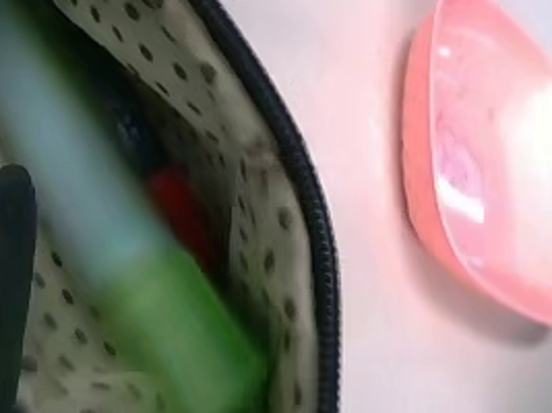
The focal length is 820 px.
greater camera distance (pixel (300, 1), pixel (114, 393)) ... Pixel (300, 1).
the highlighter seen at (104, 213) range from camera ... 17.6 centimeters.
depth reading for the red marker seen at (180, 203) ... 19.2 centimeters.
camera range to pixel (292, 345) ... 16.4 centimeters.
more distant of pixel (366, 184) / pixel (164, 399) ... Pixel (366, 184).
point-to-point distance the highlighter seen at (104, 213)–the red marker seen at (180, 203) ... 2.2 centimeters.
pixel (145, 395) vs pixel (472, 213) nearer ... Pixel (145, 395).
